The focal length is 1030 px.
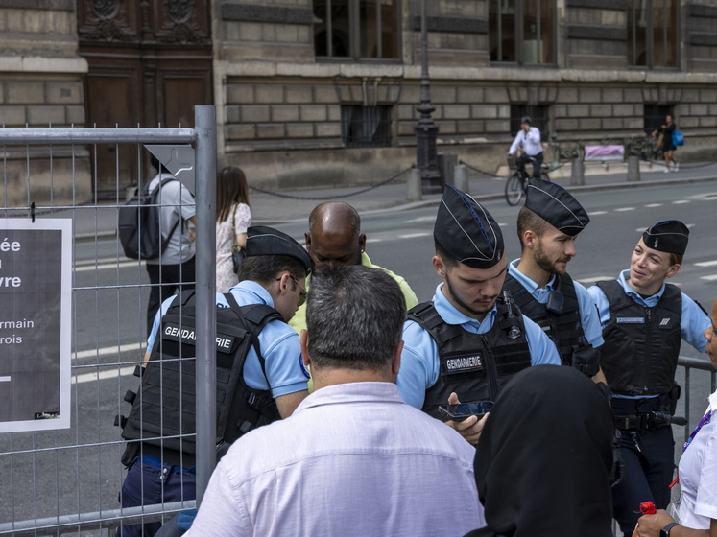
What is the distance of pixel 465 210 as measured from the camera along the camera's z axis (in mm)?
3495

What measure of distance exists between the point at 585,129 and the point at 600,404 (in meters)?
31.3

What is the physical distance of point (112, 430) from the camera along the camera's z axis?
692cm

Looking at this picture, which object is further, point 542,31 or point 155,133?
point 542,31

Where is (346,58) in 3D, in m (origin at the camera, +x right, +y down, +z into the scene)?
(-0.33, -5.59, 27.36)

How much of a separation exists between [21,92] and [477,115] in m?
13.1

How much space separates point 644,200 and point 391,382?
2006cm

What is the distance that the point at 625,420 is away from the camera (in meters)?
4.52

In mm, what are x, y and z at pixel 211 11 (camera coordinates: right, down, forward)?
(-3518, -6173, 24699)

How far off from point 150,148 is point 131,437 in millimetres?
1008

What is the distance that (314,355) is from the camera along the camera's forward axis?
7.60ft

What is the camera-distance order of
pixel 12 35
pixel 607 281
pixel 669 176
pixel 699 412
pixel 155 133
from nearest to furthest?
pixel 155 133 → pixel 607 281 → pixel 699 412 → pixel 12 35 → pixel 669 176

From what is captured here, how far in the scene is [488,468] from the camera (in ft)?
6.78

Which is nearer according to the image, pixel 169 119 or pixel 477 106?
pixel 169 119

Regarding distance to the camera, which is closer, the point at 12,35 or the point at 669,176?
the point at 12,35

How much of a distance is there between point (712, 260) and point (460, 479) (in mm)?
12487

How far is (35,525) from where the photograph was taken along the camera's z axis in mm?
3265

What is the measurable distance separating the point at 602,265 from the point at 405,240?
3.52m

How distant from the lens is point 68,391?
3128 mm

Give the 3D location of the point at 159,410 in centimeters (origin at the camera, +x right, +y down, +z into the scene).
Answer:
(-66, 47, 343)

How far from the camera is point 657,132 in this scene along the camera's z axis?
3344cm

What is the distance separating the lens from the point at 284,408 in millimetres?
3462

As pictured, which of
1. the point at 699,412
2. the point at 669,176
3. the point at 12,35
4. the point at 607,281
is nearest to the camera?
the point at 607,281
